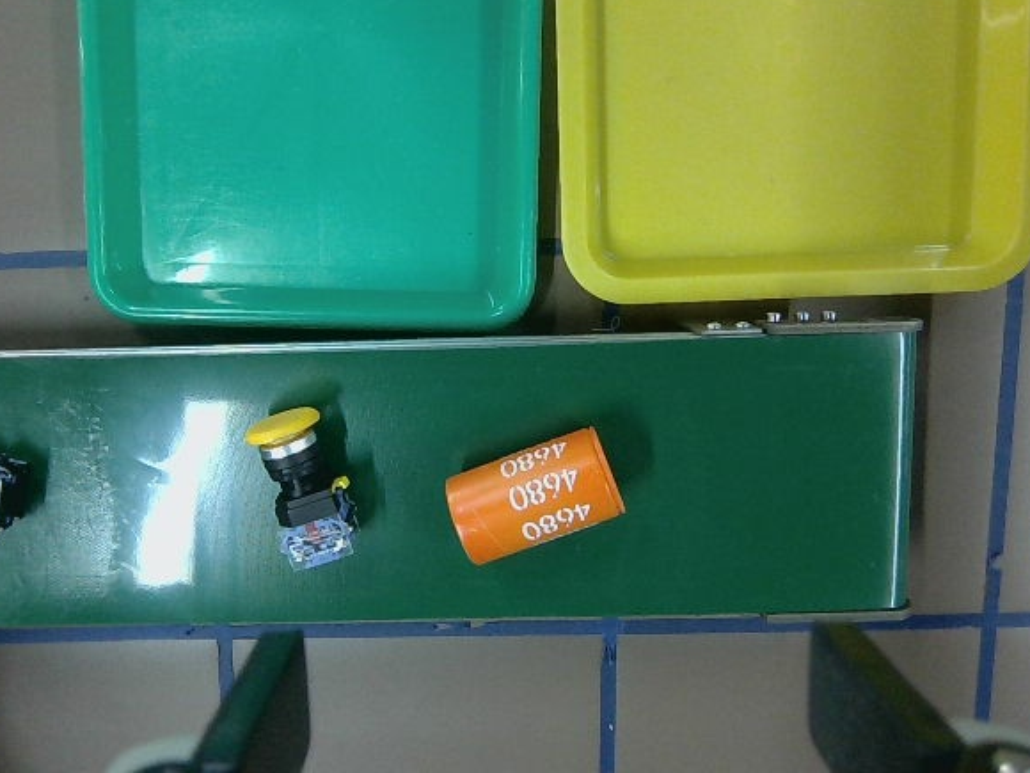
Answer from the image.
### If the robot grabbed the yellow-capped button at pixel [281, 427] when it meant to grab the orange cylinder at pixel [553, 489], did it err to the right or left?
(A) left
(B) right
A

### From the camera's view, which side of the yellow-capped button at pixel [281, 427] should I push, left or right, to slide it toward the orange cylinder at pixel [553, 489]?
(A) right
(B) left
B

